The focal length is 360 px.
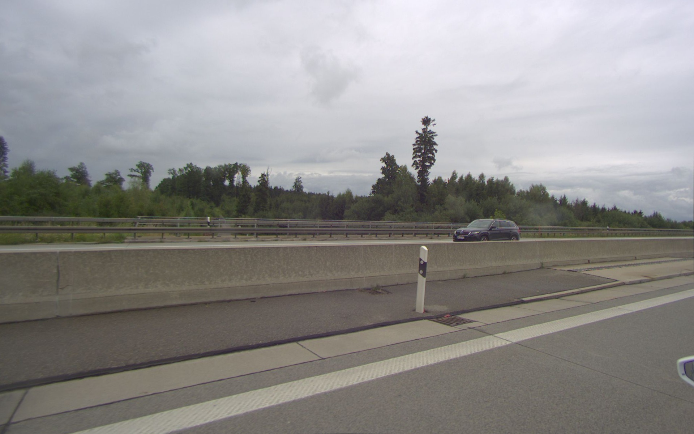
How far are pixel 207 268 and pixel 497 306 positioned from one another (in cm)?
517

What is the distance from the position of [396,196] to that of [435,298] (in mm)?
68176

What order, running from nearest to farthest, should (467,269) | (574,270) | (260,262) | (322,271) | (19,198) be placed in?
1. (260,262)
2. (322,271)
3. (467,269)
4. (574,270)
5. (19,198)

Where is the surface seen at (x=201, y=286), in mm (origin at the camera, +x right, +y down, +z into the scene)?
(-2473, 1071, 5953)

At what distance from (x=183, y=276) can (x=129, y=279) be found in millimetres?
756

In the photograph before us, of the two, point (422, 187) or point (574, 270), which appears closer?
point (574, 270)

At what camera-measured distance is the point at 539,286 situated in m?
8.21

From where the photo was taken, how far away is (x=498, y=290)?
7609mm

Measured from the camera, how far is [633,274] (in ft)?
33.3

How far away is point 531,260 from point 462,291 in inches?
193

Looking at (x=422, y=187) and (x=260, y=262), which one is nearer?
(x=260, y=262)

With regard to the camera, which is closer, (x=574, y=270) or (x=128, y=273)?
(x=128, y=273)

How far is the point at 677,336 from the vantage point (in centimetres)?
486

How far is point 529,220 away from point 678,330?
73.9 metres

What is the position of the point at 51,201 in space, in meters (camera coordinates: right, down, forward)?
(-30.01, -1.76, 35.82)

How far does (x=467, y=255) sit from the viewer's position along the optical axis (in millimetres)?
9555

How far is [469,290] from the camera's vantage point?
7.52 meters

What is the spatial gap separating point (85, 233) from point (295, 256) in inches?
675

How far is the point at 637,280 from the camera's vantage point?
973 cm

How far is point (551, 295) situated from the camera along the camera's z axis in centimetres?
745

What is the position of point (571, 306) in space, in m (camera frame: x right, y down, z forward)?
(4.02, 1.51, 6.45)

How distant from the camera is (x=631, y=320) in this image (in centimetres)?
552

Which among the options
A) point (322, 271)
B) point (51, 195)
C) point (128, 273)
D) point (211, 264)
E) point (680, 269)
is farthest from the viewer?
point (51, 195)
